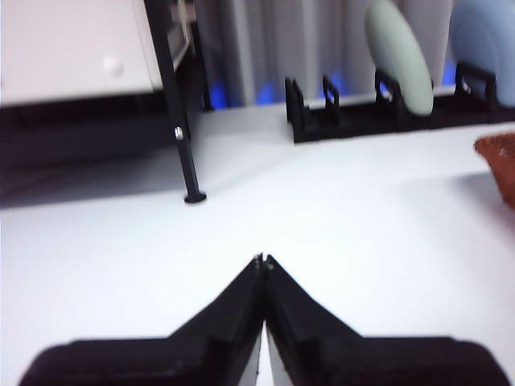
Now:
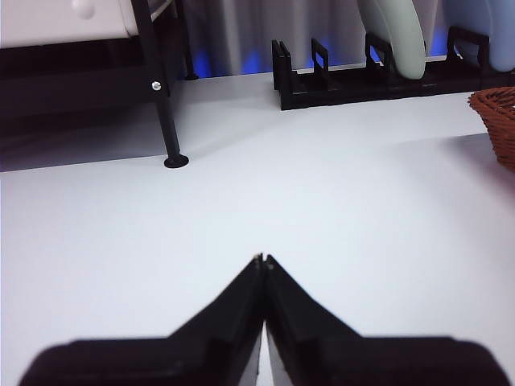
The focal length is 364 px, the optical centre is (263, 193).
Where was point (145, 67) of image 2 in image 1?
[168, 117]
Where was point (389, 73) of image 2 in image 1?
[398, 109]
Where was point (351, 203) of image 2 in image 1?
[360, 244]
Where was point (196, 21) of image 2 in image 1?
[214, 56]
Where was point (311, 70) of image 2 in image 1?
[323, 105]
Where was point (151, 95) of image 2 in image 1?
[174, 142]
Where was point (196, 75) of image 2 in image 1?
[213, 107]
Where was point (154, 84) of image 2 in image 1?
[176, 131]
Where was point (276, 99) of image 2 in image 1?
[289, 131]
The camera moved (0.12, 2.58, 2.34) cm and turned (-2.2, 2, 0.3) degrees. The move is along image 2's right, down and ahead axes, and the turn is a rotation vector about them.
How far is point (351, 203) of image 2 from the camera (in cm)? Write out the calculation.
In image 1: (360, 244)
Lens distortion: small
Corrected for the turn = (360, 244) rotated by (2.2, -2, -0.3) degrees = (346, 229)
Disparity in y = 229 - 203 = 26 px
Pixels from centre = 229 - 193 = 36 px
Depth = (focal length × move down - pixels from centre × move ahead) / disparity = (364 × 2.58 - 36 × 2.34) / 26 = (939.12 - 84.24) / 26 = 854.88 / 26 = 32.9 cm
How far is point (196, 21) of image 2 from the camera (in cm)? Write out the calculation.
In image 1: (214, 56)
Lens distortion: small
Corrected for the turn = (214, 56) rotated by (2.2, -2, -0.3) degrees = (199, 39)
Disparity in y = 39 - 21 = 18 px
Pixels from centre = 39 - 193 = -154 px
Depth = (focal length × move down - pixels from centre × move ahead) / disparity = (364 × 2.58 - (-154) × 2.34) / 18 = (939.12 - (-360.36)) / 18 = 1299.48 / 18 = 72.2 cm
